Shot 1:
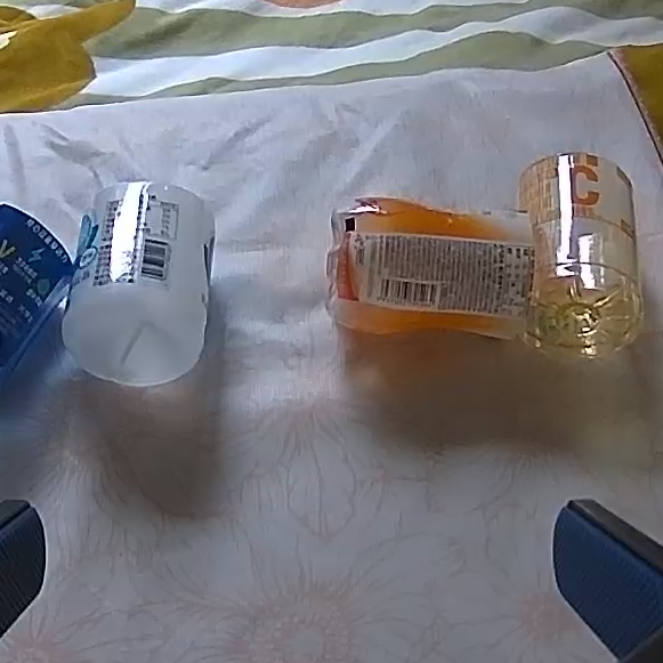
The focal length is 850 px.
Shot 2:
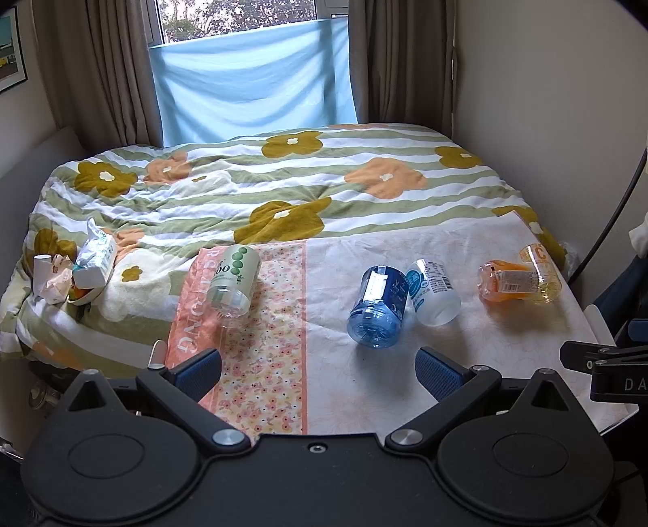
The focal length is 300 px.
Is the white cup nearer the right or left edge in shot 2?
right

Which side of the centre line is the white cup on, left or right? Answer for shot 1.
left

